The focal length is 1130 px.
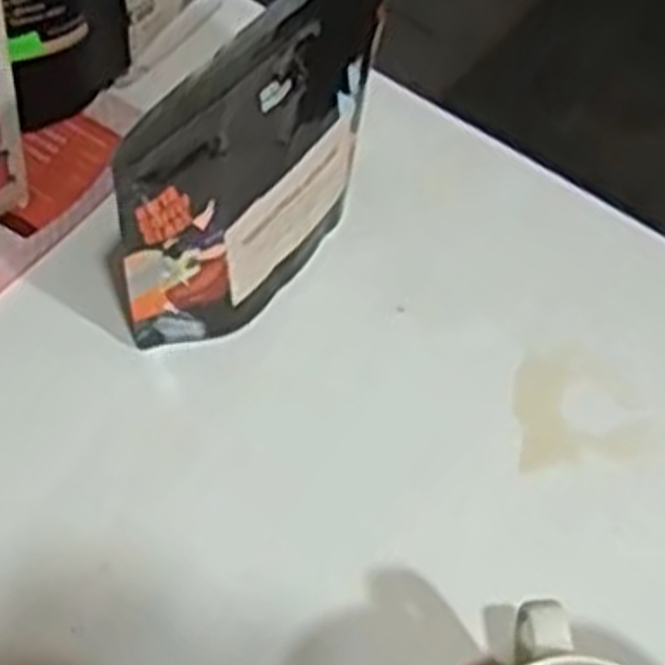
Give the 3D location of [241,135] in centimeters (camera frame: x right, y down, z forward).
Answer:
(-3.9, -8.2, 49.9)

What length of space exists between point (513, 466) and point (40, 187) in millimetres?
291

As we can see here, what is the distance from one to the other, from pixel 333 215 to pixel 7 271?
171 millimetres

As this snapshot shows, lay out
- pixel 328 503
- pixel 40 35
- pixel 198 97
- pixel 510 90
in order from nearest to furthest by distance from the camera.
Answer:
pixel 198 97, pixel 328 503, pixel 40 35, pixel 510 90

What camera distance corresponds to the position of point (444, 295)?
0.594 m

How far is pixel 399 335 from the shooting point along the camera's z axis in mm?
579

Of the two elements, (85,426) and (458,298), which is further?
(458,298)

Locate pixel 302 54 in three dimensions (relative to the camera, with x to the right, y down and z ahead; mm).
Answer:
(-14, -118, 511)

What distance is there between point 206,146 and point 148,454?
0.143 metres

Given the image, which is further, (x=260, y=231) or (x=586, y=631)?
(x=260, y=231)

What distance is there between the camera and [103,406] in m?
0.538

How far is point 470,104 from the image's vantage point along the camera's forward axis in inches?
82.91

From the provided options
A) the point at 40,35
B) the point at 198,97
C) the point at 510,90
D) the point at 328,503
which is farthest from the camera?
the point at 510,90

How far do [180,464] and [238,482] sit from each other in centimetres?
2.8

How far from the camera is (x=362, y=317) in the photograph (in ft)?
1.913

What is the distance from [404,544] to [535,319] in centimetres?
14.7

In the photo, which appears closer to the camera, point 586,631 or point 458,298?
point 586,631

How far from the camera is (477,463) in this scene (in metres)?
0.542

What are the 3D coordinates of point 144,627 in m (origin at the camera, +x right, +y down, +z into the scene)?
(-0.081, 0.127, 0.472)

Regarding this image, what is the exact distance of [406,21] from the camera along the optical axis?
8.859 feet

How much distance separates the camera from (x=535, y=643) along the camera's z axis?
16.66 inches

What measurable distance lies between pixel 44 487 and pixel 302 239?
18.1cm

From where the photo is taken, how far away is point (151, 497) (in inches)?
20.13
